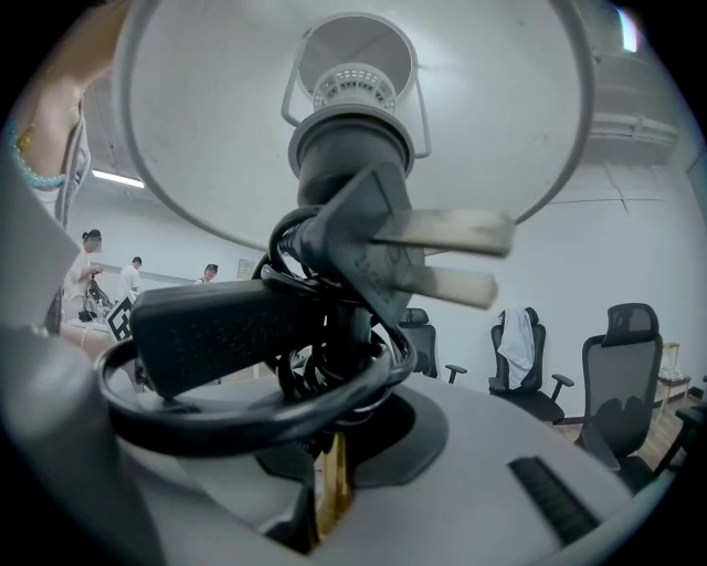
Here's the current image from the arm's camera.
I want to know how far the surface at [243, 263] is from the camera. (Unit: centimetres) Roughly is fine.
420 cm

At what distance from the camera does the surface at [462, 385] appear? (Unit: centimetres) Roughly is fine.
131 cm

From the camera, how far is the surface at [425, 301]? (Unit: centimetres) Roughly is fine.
175 cm

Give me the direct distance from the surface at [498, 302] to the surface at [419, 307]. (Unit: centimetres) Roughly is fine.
82 cm

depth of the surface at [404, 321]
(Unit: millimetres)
1690 mm

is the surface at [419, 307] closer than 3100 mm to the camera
yes

